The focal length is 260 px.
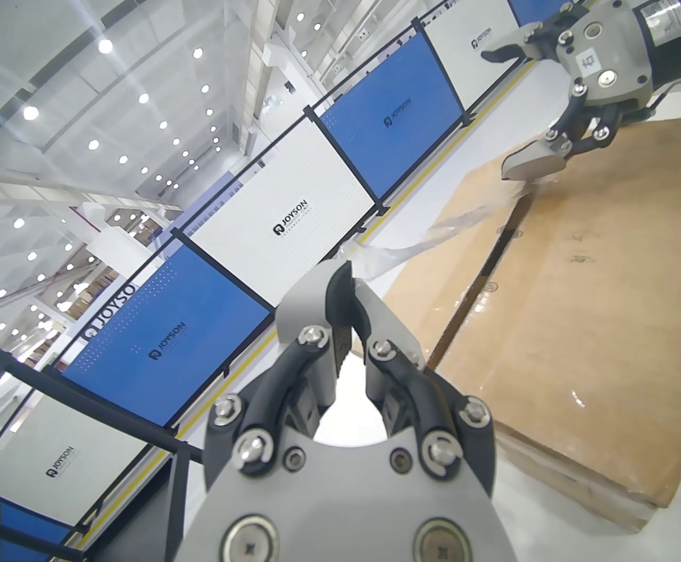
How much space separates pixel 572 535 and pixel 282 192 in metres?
2.364

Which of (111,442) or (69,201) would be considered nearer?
(111,442)

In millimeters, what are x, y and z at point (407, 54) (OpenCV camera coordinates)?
(564, -2160, 2320)

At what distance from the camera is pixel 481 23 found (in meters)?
2.508

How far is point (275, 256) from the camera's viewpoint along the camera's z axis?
2304 mm

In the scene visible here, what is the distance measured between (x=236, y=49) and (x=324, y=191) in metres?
7.743

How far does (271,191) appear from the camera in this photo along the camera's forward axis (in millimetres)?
2157

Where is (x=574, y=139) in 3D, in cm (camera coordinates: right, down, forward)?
(17.9, -11.2, 18.7)

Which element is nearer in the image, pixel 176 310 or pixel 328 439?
pixel 328 439

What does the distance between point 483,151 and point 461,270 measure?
243.0 centimetres

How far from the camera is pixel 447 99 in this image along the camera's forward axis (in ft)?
8.527

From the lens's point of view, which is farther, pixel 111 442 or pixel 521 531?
pixel 111 442

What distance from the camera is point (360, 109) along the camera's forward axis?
2.290 m

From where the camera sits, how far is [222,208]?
203.6 cm

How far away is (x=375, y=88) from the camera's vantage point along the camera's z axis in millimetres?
2291

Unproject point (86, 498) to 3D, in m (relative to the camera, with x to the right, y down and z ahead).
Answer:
(-2.137, 1.781, 1.829)

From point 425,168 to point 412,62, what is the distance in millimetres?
998

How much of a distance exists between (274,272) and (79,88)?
629.4 cm

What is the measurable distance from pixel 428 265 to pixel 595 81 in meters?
0.193

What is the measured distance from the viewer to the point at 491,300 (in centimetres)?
19.1

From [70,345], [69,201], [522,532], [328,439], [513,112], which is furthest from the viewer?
[69,201]

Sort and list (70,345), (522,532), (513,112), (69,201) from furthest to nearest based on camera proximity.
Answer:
(69,201) → (513,112) → (70,345) → (522,532)

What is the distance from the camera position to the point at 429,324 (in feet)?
0.692
